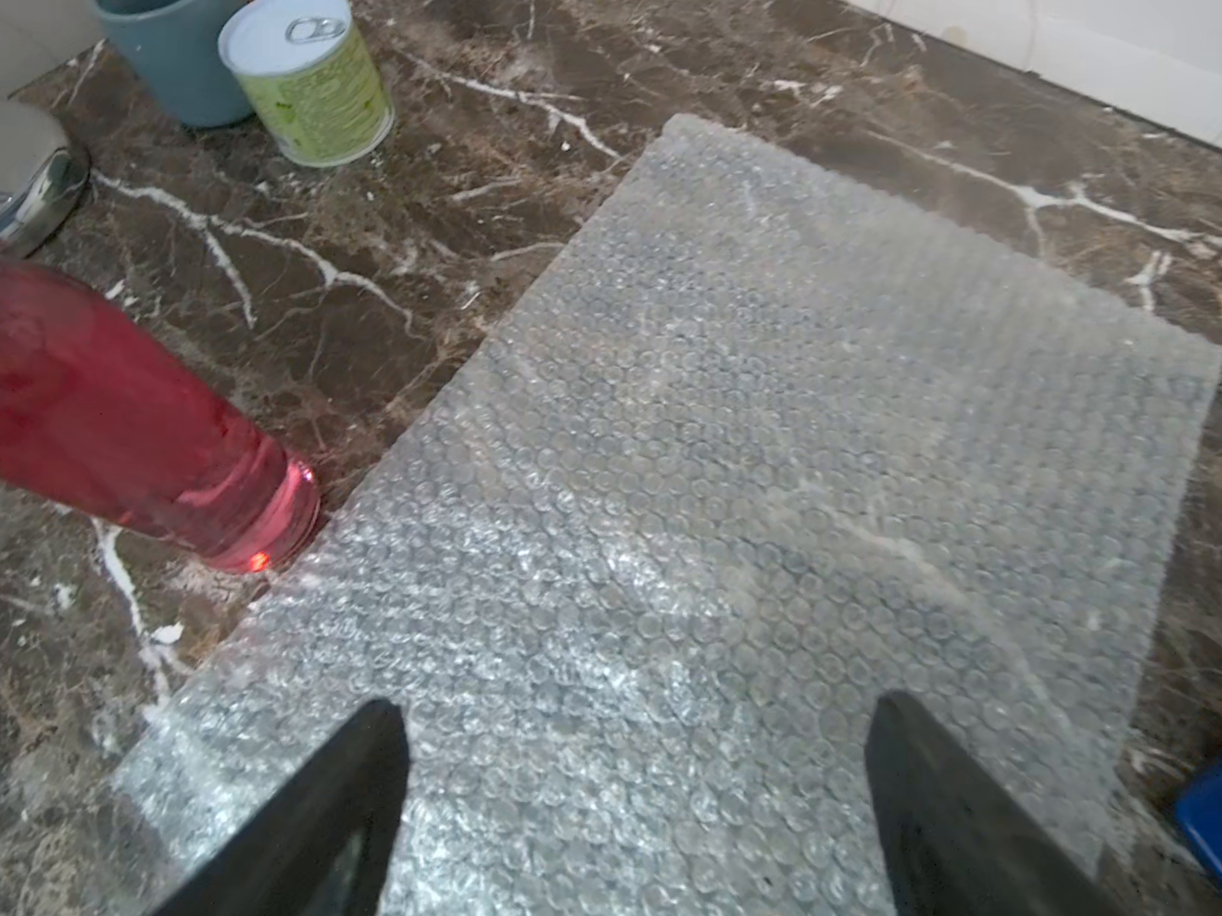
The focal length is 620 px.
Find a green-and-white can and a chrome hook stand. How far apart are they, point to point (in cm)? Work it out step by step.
Green-and-white can: at (313, 81), depth ≈ 34.4 cm
Chrome hook stand: at (30, 188), depth ≈ 36.3 cm
Gap in the image plane ≈ 18.3 cm
Depth gap = 36.3 - 34.4 = 1.9 cm
Distance = sqrt(gap in the image plane^2 + depth gap^2) = sqrt(18.3^2 + 1.9^2) = 18.4 cm
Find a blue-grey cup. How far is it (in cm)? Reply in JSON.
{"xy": [166, 43], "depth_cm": 35.5}
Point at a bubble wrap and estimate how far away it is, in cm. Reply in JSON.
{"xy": [762, 397], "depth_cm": 29.9}
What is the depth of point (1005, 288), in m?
0.321
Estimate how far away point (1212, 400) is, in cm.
28.8
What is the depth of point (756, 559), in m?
0.262
